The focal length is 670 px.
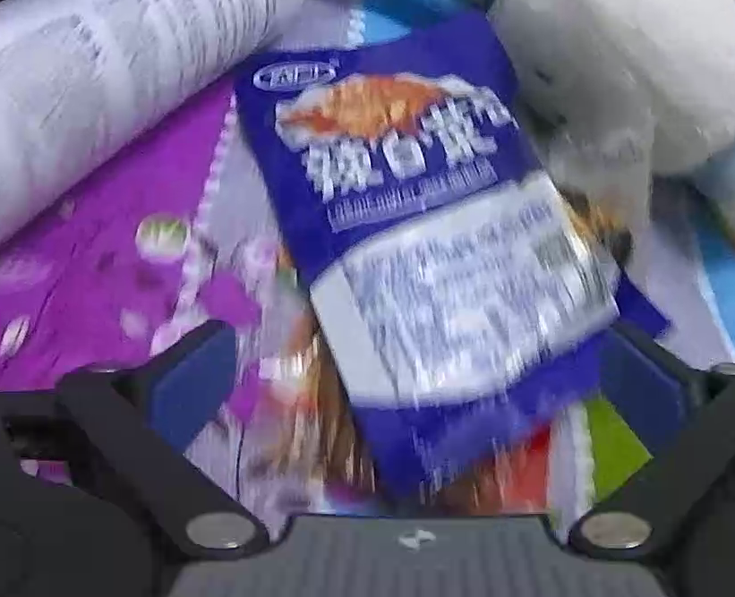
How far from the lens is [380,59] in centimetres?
26.0

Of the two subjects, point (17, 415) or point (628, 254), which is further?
point (628, 254)

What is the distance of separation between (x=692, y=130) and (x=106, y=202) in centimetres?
23.4

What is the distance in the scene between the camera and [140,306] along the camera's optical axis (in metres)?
0.180

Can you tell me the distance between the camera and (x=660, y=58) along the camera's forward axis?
0.240 meters

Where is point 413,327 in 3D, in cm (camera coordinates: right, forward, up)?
(1.3, 19.8, -0.8)

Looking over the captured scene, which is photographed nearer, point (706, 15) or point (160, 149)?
point (160, 149)

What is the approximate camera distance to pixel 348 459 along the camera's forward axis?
0.185 metres

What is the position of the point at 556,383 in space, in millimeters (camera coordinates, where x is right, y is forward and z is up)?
(57, 199, -27)

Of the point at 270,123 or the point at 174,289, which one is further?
the point at 270,123

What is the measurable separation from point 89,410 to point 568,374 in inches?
5.97

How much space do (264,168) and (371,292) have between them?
0.199 feet

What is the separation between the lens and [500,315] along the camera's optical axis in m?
0.202

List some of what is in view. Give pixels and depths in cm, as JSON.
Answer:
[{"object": "white-and-blue plush toy", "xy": [653, 80], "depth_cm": 24.3}, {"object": "white cylindrical tube", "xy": [63, 97], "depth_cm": 15.4}, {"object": "floral quilt", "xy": [63, 276], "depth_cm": 17.5}, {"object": "glossy blue-and-white foil snack packet", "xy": [422, 213], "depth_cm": 21.5}]

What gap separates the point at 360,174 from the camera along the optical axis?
0.222m

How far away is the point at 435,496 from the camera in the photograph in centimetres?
18.6

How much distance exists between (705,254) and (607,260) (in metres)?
0.146

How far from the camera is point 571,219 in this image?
0.690ft
